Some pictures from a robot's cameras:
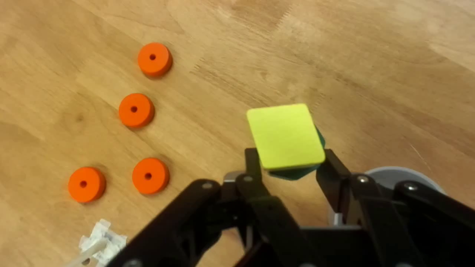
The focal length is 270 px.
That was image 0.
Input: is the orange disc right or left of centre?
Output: Left
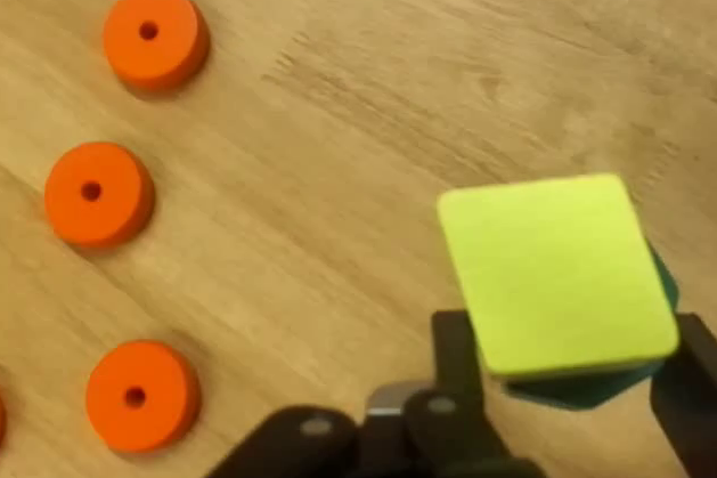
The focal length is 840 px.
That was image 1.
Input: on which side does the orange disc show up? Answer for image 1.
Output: Left
